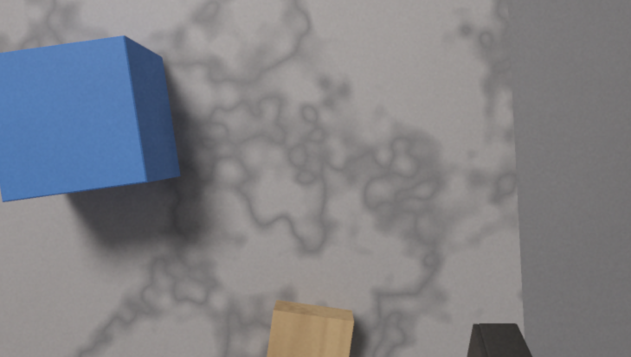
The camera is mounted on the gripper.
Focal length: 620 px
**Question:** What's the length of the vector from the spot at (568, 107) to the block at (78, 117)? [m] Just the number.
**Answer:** 0.132

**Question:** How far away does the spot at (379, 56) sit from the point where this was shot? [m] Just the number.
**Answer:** 0.177

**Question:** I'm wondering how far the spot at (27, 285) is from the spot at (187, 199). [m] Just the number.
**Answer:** 0.053

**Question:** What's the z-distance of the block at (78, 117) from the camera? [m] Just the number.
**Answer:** 0.144

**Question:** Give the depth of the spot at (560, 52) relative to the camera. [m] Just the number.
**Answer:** 0.176

